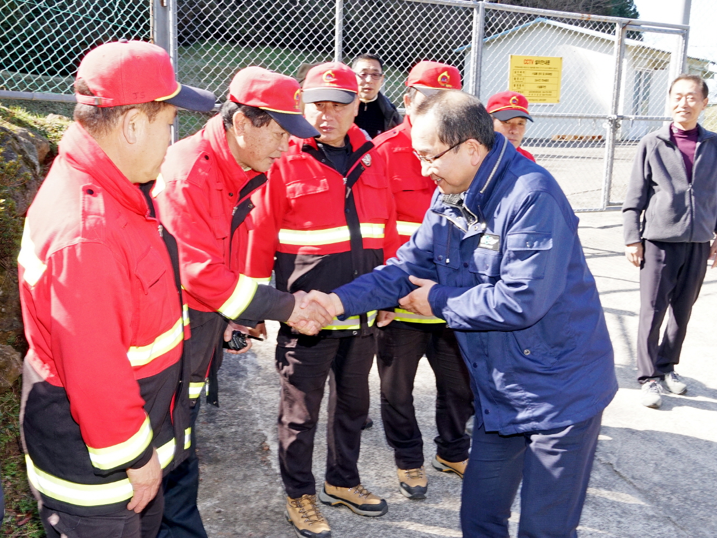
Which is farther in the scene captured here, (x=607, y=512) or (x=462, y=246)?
(x=607, y=512)

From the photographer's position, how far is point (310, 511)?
11.0 ft

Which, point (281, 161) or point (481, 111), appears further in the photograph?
point (281, 161)

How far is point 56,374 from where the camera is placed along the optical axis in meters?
1.89

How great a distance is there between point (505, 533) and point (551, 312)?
3.00 feet

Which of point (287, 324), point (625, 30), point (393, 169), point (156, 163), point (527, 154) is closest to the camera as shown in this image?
point (156, 163)

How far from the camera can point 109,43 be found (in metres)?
1.98

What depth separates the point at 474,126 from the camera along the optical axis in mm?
2400

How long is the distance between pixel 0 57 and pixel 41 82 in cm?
55

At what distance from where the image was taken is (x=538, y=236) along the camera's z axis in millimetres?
2264

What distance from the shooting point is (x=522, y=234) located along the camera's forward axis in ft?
7.47

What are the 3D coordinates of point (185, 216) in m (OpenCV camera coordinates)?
(-0.68, -0.21, 2.64)

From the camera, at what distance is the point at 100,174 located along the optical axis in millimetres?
1850

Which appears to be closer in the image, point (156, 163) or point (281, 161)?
point (156, 163)

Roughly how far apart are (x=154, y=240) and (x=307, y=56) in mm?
14668

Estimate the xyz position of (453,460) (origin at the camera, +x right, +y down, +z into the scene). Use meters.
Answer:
(0.55, 1.11, 3.91)

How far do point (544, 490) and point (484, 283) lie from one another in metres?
0.77

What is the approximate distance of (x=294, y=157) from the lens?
10.8ft

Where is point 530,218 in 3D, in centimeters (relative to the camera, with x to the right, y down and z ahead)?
(58, -17, 227)

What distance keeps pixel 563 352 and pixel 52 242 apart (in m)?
1.68

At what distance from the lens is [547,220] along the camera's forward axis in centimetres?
227

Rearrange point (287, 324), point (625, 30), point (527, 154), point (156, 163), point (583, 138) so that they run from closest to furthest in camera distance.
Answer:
point (156, 163)
point (287, 324)
point (527, 154)
point (625, 30)
point (583, 138)

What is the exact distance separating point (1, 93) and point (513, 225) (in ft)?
12.4
